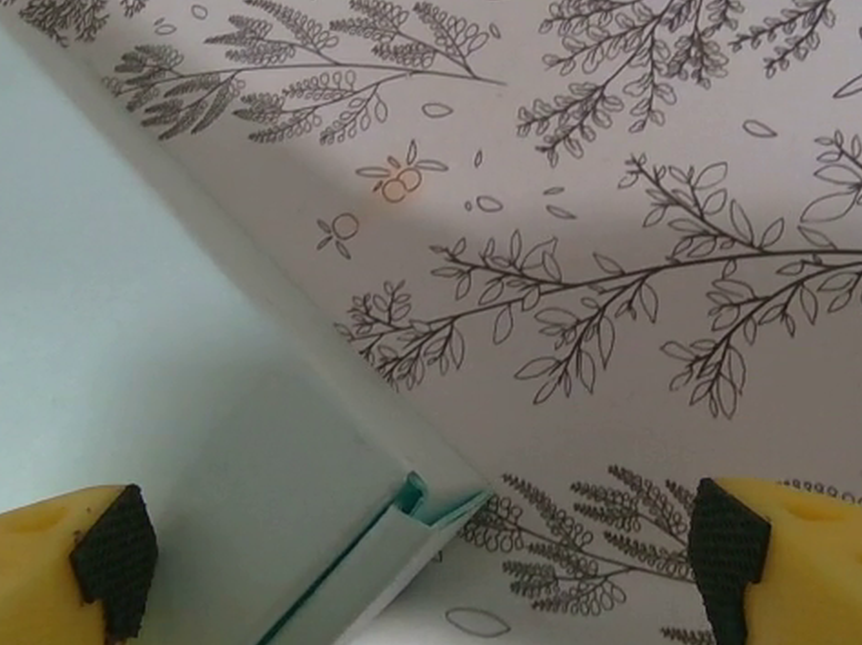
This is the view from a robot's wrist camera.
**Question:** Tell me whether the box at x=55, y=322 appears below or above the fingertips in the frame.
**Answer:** Above

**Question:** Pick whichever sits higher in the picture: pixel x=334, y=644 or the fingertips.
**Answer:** The fingertips

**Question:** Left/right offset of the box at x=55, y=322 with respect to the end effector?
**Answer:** Left by 6.1 cm

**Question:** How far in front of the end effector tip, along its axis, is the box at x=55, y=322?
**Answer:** 3.2 cm

